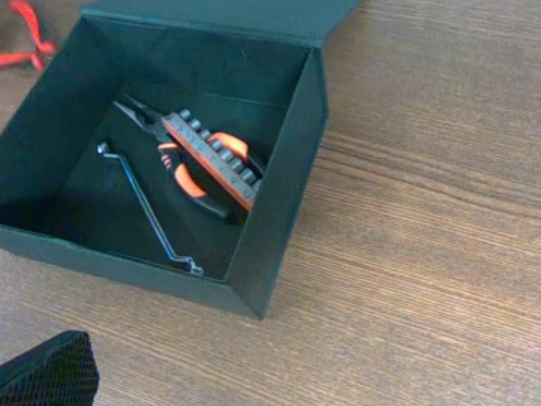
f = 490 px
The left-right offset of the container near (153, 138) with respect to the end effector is 6.0 inches to the left.
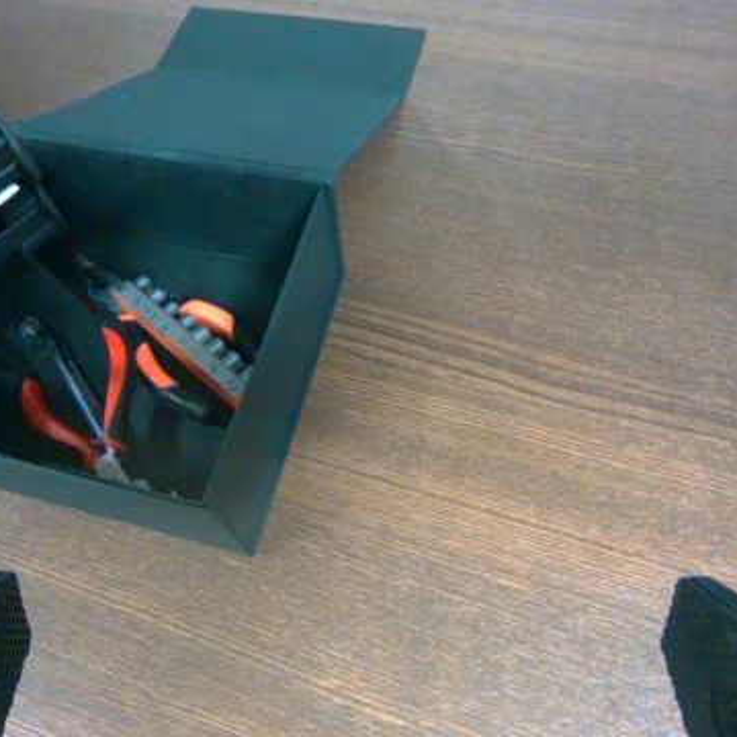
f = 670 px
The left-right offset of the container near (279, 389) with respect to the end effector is 1.3 inches to the left.
